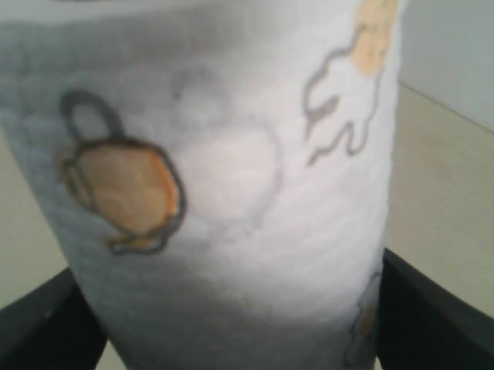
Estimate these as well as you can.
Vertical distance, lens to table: 300 mm
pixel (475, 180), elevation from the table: 0 mm
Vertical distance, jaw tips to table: 196 mm
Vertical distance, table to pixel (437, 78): 33 mm
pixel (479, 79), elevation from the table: 55 mm
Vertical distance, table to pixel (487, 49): 93 mm
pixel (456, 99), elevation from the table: 18 mm
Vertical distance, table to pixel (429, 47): 68 mm
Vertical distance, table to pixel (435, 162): 0 mm
